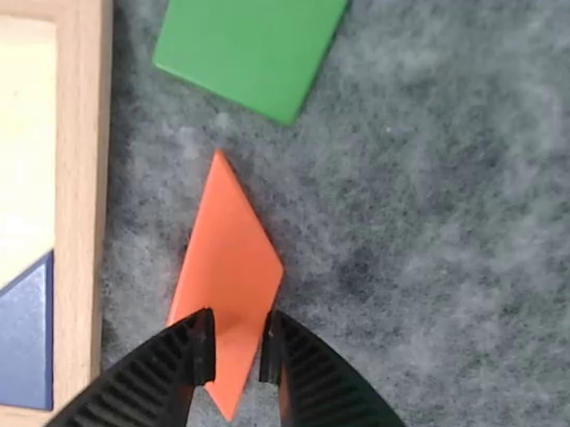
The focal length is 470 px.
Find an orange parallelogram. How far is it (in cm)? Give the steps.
Pixel: (225, 263)
Opposite edges: (180, 273), (274, 300)
Span in the image = sqrt((274 - 180)**2 + (300 - 273)**2) = 98 px
Actual span ~ 2.6 cm
Distance from the camera = focal length * actual span / span in the image = 470 * 2.6 / 98 = 12.5 cm
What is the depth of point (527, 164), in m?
0.122
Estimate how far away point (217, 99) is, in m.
0.119
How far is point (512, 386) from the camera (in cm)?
14.4
